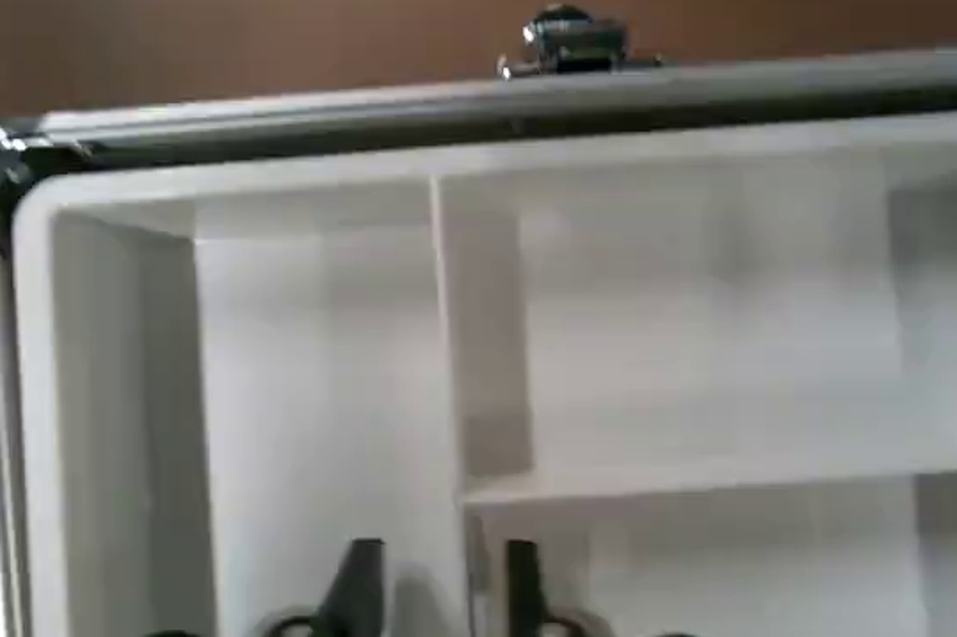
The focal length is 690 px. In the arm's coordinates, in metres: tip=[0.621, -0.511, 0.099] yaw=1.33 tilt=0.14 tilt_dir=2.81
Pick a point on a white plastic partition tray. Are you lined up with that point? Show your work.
White plastic partition tray: pixel (726, 363)
Where the gripper would land: (449, 563)
Offset right in the picture ~ 0.066 m
Offset up in the picture ~ 0.048 m
Picture right, in the arm's axes = (cos(yaw), sin(yaw)) = (cos(1.33), sin(1.33)) = (0.238, 0.971)
Picture up, in the arm's axes = (-sin(yaw), cos(yaw)) = (-0.971, 0.238)
Move = offset right * picture right + offset up * picture up = 0.066 * (0.238, 0.971) + 0.048 * (-0.971, 0.238) = (-0.031, 0.076) m
New position = tip + move = (0.621, -0.511) + (-0.031, 0.076) = (0.590, -0.435) m
Length of the move = sqrt((-0.031)**2 + 0.076**2) = 0.082 m
Lined up (within 0.02 m)? 0.082 >= 0.02, so no
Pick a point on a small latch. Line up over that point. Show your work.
Small latch: pixel (564, 38)
Where the gripper would land: (449, 563)
Offset right in the picture ~ 0.025 m
Offset up in the picture ~ 0.114 m
Picture right, in the arm's axes = (cos(yaw), sin(yaw)) = (cos(1.33), sin(1.33)) = (0.238, 0.971)
Picture up, in the arm's axes = (-sin(yaw), cos(yaw)) = (-0.971, 0.238)
Move = offset right * picture right + offset up * picture up = 0.025 * (0.238, 0.971) + 0.114 * (-0.971, 0.238) = (-0.105, 0.051) m
New position = tip + move = (0.621, -0.511) + (-0.105, 0.051) = (0.516, -0.460) m
Length of the move = sqrt((-0.105)**2 + 0.051**2) = 0.117 m
Lined up already (within 0.02 m)? 0.117 >= 0.02, so no
